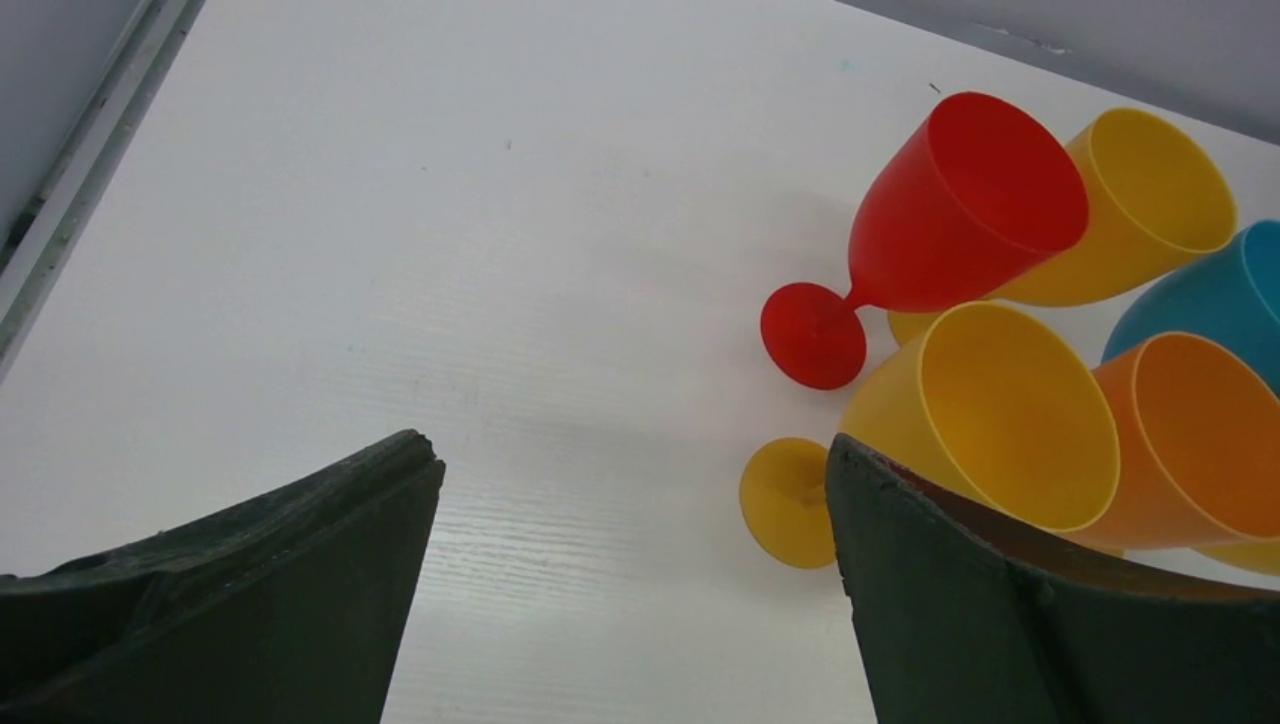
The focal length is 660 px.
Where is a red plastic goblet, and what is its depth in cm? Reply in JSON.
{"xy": [1010, 211], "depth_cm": 30.9}
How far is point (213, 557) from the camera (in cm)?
7.7
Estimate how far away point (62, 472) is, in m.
0.288
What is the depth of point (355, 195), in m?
0.375
